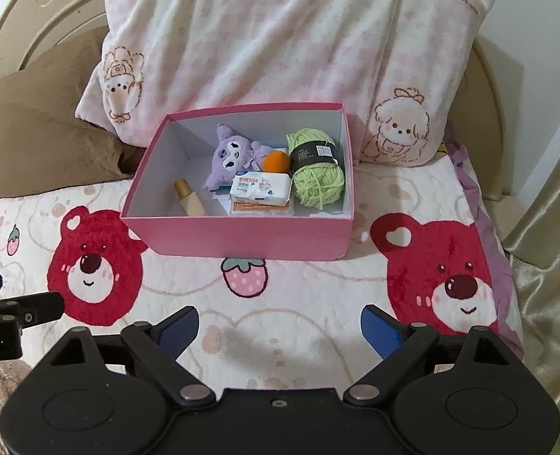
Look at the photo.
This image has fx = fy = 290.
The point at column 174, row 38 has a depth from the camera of 34.8 cm.
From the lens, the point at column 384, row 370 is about 6.4 cm away.
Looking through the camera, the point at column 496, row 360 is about 6.2 cm away.
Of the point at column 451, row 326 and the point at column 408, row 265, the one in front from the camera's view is the point at column 451, row 326.
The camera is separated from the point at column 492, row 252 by 34.8 cm.
